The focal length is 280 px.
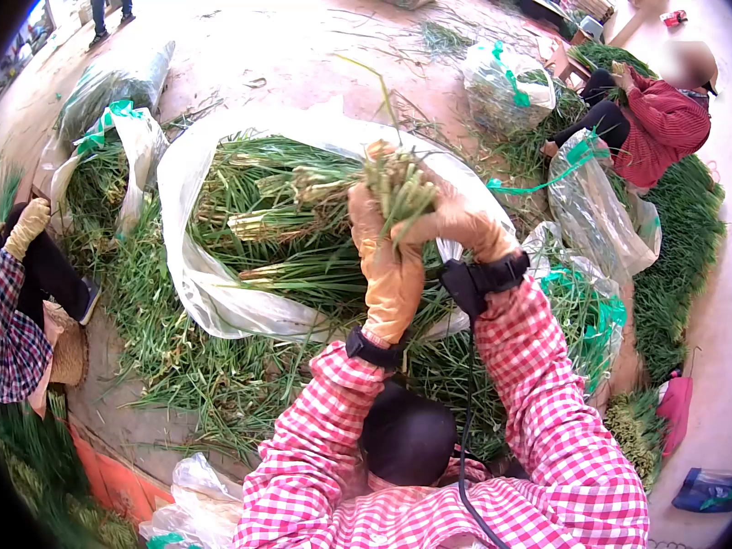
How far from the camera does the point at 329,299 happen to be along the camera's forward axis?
1.529 ft

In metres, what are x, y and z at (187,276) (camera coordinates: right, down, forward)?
(-0.266, 0.004, 0.363)

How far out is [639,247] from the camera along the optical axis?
2.311ft

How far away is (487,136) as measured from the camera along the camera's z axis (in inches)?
39.96

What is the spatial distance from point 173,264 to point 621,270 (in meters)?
1.427

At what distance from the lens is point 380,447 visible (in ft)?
1.013

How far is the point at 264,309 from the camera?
0.440 metres

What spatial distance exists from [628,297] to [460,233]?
5.138 feet

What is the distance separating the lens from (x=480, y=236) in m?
0.268

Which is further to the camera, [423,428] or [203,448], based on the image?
[203,448]

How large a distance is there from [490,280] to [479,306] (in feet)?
0.130

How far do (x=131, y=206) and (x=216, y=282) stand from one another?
20.45 inches

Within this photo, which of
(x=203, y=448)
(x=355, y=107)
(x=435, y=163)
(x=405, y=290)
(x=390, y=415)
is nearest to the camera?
(x=405, y=290)

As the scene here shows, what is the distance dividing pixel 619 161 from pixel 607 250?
1.602 feet

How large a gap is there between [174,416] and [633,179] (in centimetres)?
212.6

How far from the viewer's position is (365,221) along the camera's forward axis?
1.029 ft

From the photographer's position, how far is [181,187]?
1.024 feet

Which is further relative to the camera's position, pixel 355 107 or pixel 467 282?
pixel 355 107

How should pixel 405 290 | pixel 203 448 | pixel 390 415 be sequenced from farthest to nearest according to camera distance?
pixel 203 448, pixel 390 415, pixel 405 290

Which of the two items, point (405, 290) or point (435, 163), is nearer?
point (405, 290)

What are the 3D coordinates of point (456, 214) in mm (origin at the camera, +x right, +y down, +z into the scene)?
(87, -58, 261)

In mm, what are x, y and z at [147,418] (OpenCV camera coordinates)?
(-662, 433, 573)

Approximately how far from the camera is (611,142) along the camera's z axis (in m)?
0.865
